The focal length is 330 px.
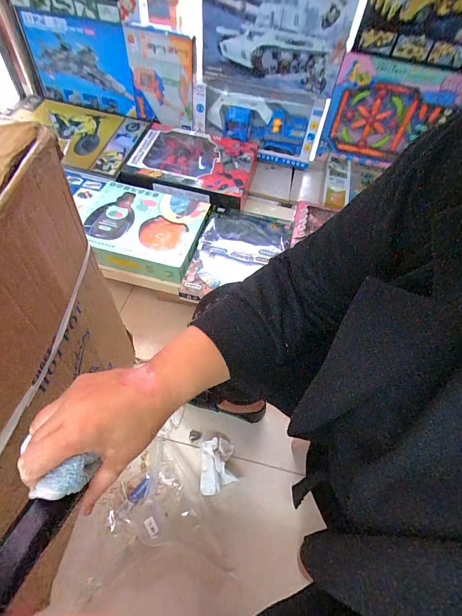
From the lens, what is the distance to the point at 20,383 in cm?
39.2

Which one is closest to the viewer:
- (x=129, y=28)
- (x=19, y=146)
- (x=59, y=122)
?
(x=19, y=146)

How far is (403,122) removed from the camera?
1.31 metres

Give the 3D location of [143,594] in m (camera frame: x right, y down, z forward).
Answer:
(-0.172, 0.560, 0.643)

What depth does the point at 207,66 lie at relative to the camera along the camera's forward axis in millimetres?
1282

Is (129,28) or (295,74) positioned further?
(295,74)

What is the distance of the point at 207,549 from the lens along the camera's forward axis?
27.32 inches

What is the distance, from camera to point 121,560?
647 millimetres

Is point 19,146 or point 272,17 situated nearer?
point 19,146

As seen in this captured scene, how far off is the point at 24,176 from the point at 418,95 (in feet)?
4.66

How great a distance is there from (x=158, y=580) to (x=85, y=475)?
0.57m

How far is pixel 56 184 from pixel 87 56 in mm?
1186

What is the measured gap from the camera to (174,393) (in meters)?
0.32

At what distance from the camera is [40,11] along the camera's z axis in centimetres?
111.5

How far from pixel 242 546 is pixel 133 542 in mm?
233

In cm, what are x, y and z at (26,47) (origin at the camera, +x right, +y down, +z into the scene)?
(-75.7, -96.4, 121.8)

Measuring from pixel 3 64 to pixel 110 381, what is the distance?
174.5cm

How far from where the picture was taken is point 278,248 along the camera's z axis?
3.616ft

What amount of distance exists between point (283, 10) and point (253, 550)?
170.1 cm

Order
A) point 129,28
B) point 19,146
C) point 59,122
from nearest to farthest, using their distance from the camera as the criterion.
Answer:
point 19,146 → point 129,28 → point 59,122

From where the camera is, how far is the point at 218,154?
1.28 metres

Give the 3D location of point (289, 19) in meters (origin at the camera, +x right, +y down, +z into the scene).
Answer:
(0.213, -1.050, 1.196)

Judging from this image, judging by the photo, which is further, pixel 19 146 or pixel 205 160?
pixel 205 160
